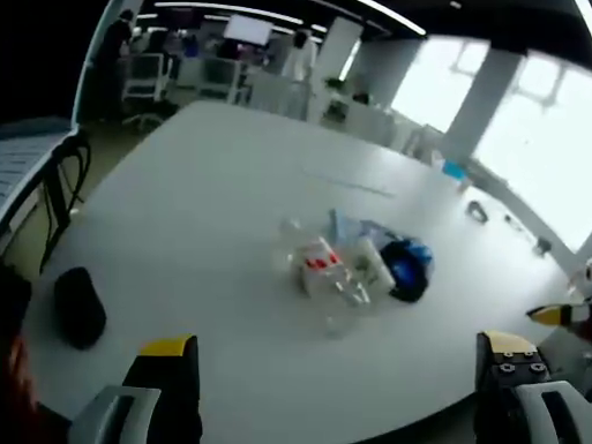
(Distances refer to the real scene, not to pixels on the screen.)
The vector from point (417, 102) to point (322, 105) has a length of 5.7 feet.
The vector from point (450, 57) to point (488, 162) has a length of 6.7 feet.
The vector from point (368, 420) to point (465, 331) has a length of 0.9 feet.
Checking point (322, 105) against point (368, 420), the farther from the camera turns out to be point (322, 105).
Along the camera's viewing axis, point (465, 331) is 1.1 feet out.
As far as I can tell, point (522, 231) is 3.7 feet from the camera.
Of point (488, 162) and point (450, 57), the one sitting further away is point (450, 57).
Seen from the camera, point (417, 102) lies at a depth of 11.2 feet.
